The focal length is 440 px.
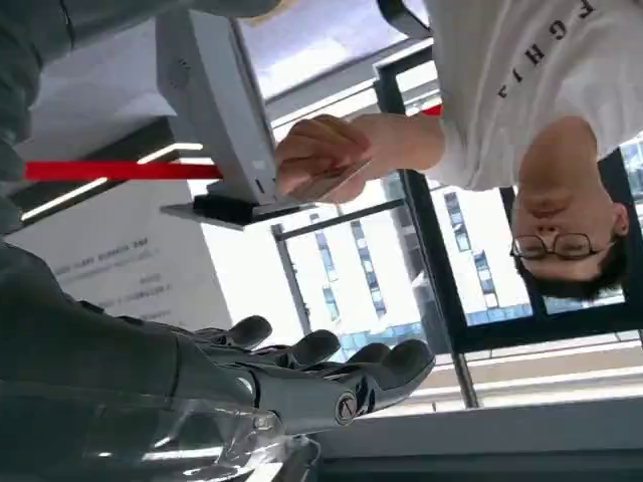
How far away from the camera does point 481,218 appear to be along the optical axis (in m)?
3.261

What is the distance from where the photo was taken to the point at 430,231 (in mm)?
3298

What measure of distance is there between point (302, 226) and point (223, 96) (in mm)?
2787

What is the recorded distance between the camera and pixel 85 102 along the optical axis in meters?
2.543

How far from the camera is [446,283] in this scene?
10.891ft

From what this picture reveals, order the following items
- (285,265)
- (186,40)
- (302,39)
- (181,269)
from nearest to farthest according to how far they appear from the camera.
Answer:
(186,40) < (302,39) < (181,269) < (285,265)

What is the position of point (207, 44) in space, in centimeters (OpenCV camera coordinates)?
(-36.2, -62.3, 137.2)

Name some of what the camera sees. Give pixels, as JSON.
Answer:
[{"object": "white card", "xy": [331, 182]}]

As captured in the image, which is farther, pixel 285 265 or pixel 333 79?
pixel 285 265

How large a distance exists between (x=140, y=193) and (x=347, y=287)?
197.2 centimetres

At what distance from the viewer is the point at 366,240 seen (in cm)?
394.1

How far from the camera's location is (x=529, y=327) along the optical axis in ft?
10.068

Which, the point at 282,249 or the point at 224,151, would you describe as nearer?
the point at 224,151

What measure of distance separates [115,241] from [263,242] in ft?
4.053

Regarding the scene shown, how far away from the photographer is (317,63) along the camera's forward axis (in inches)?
121.27

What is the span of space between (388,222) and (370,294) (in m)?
0.693

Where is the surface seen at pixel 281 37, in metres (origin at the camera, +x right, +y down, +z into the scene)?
(-0.231, -1.178, 2.512)

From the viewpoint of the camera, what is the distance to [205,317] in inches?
128.82
